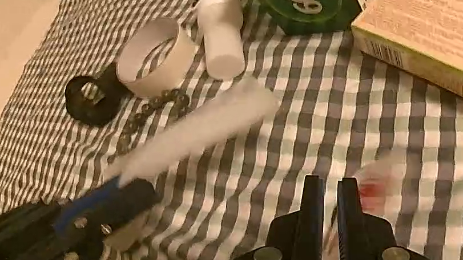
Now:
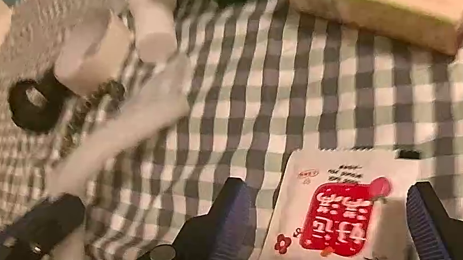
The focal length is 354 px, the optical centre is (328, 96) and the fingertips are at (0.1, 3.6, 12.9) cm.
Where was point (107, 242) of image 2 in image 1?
[169, 238]
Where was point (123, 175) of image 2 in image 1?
[187, 179]
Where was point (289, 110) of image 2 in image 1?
[350, 140]
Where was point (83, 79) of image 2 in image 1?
[146, 84]
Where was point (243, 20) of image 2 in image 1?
[310, 53]
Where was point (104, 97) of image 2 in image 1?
[167, 104]
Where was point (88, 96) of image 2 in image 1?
[150, 100]
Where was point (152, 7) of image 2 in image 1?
[221, 27]
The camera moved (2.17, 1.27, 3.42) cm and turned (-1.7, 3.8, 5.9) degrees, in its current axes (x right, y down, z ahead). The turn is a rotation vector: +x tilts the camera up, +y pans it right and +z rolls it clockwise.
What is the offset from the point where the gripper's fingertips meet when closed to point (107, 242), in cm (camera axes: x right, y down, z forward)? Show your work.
Match in image 1: (169, 238)
Lens distortion: too large to triangulate
Depth by eye ≈ 16.9 cm
Right of the camera ≈ -13.3 cm
Down from the camera ≈ 8.8 cm
Offset = (right, down, depth) − fingertips = (-13.3, 8.8, 16.9) − (0.1, 3.6, 12.9) = (-13.4, 5.2, 4.0) cm
Between the fingers? no
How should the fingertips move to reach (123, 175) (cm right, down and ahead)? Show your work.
Match in image 1: (187, 179)
Lens distortion: too large to triangulate
Depth by eye ≈ 19.9 cm
Right of the camera ≈ -13.4 cm
Down from the camera ≈ 5.2 cm
Offset = (right, down, depth) − fingertips = (-13.4, 5.2, 19.9) − (0.1, 3.6, 12.9) = (-13.5, 1.6, 7.0) cm
Between the fingers? no
